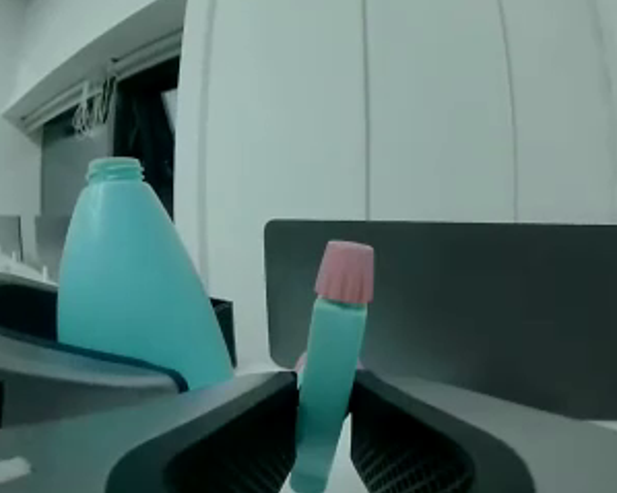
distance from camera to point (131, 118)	54.3 in.
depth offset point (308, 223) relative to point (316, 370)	12.4 in.
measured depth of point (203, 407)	3.1 in.
